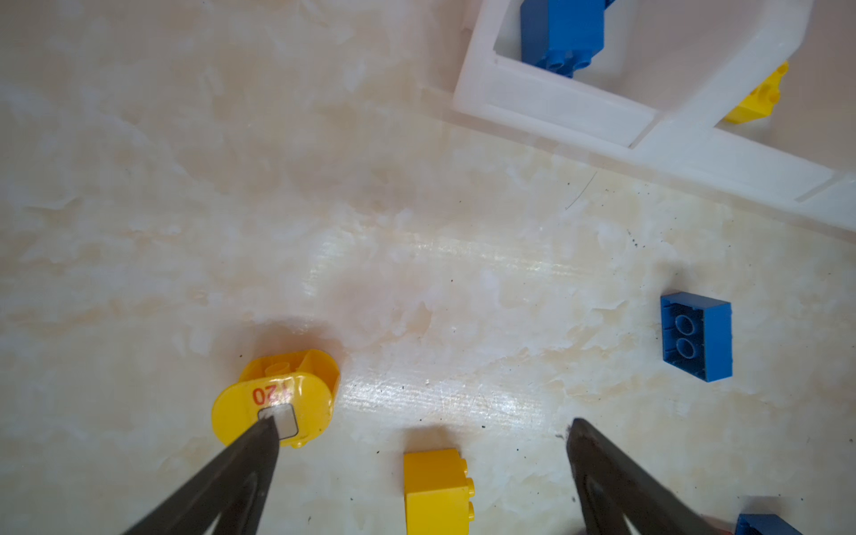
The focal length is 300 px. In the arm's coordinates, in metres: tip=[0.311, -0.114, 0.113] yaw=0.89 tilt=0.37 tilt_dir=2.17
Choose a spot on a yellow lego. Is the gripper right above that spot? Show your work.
Yellow lego: pixel (438, 485)
Spot straight below the gripper: (401, 324)
Gap right in the picture ~ 0.021 m
Gap up in the picture ~ -0.088 m
Picture right, in the arm's axes = (cos(yaw), sin(yaw)) = (cos(0.89), sin(0.89)) = (0.629, 0.777)
Picture up, in the arm's axes = (-sin(yaw), cos(yaw)) = (-0.777, 0.629)
Move = gap right * picture right + gap up * picture up = 0.021 * (0.629, 0.777) + (-0.088) * (-0.777, 0.629) = (0.082, -0.039) m
Target = tip + move = (0.311, -0.114) + (0.082, -0.039) = (0.393, -0.153) m
Distance to move = sqrt(0.082**2 + (-0.039)**2) = 0.091 m
Lined up (within 0.02 m)? 0.091 >= 0.02, so no
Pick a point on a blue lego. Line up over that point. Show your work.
Blue lego: pixel (697, 318)
Spot straight below the gripper: (401, 324)
Gap right in the picture ~ 0.194 m
Gap up in the picture ~ 0.004 m
Picture right, in the arm's axes = (cos(yaw), sin(yaw)) = (cos(0.89), sin(0.89)) = (0.629, 0.777)
Picture up, in the arm's axes = (-sin(yaw), cos(yaw)) = (-0.777, 0.629)
Move = gap right * picture right + gap up * picture up = 0.194 * (0.629, 0.777) + 0.004 * (-0.777, 0.629) = (0.119, 0.153) m
Target = tip + move = (0.311, -0.114) + (0.119, 0.153) = (0.430, 0.039) m
Distance to move = sqrt(0.119**2 + 0.153**2) = 0.194 m
Already lined up (within 0.02 m)? 0.194 >= 0.02, so no
